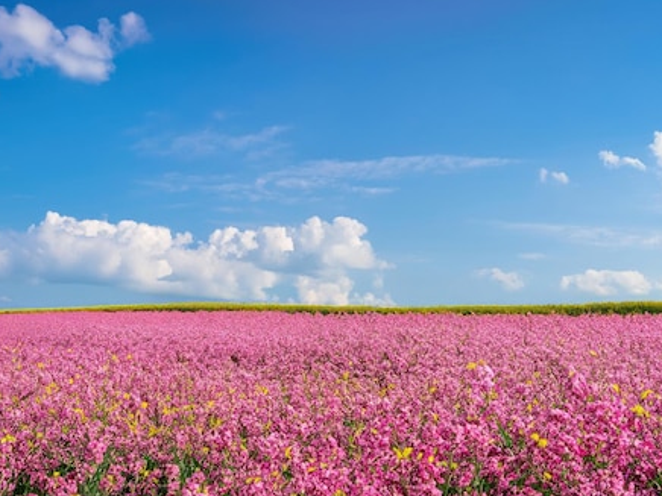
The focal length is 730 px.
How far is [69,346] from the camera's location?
608 inches

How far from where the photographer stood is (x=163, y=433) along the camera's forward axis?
587cm

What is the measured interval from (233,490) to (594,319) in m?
14.7

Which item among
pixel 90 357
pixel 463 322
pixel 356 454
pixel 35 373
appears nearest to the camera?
pixel 356 454

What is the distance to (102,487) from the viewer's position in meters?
4.79

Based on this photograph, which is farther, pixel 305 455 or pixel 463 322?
pixel 463 322

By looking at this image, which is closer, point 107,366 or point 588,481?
point 588,481

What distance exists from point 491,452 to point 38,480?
3.03m

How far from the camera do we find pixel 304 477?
13.7 feet

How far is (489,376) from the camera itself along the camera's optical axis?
5076 millimetres

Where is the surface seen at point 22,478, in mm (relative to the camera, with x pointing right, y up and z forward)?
(-2285, -1711, 5542)

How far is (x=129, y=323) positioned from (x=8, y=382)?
13968mm

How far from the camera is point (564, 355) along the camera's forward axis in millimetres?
9529

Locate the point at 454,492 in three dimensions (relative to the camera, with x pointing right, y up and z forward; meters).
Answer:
(0.81, -1.60, 4.77)

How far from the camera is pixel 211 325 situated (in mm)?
20306

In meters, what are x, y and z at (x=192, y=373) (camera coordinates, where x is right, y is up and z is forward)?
(-1.86, -1.69, 9.90)

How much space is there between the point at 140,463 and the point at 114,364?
667cm

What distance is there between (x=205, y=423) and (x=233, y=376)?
3.58m

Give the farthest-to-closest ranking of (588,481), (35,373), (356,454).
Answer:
(35,373), (356,454), (588,481)

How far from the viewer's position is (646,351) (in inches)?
408

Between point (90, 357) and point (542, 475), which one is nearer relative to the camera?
point (542, 475)

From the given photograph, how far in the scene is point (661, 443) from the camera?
4.69 meters

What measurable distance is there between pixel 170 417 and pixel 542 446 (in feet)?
11.9
